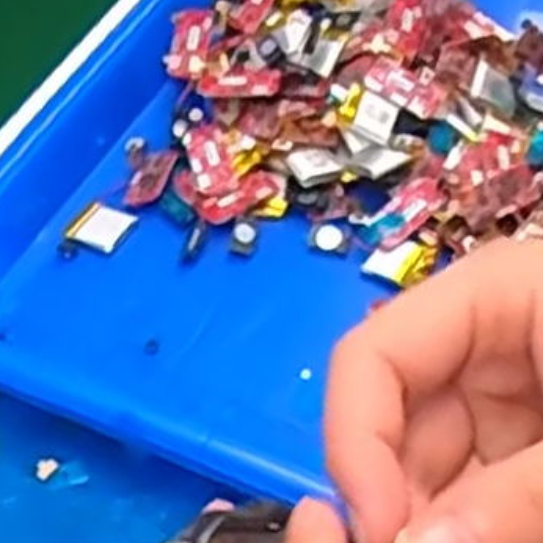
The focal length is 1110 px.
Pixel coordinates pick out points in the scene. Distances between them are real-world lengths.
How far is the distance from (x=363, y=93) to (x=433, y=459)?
0.687ft

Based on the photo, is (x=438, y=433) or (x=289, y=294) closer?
(x=438, y=433)

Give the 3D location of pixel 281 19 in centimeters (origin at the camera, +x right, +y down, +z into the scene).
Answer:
(0.4, -9.9, 44.0)

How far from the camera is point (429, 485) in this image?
24.6 centimetres

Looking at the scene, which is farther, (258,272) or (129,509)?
(258,272)

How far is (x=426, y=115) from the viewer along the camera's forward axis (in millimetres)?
427

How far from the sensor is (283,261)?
40.1 cm

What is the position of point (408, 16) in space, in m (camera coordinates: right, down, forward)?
(0.055, -0.101, 0.442)

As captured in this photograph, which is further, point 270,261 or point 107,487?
point 270,261

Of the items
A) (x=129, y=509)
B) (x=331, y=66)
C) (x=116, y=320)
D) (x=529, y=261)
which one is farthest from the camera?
(x=331, y=66)

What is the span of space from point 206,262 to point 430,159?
3.62 inches

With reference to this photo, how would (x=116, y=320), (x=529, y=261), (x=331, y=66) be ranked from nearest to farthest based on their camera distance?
1. (x=529, y=261)
2. (x=116, y=320)
3. (x=331, y=66)

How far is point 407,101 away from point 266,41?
0.06m

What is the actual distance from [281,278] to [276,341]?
27 millimetres

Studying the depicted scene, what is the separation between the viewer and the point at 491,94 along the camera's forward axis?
1.411ft

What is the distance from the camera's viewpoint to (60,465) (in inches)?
14.11

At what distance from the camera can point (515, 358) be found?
24.3 cm

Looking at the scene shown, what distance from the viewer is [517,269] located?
243 mm

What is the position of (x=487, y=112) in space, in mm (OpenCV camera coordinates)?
(83, -61, 423)

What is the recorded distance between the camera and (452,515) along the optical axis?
214 mm

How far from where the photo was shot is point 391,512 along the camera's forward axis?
0.22 metres

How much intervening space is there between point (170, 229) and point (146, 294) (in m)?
0.03

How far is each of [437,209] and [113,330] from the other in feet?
0.40
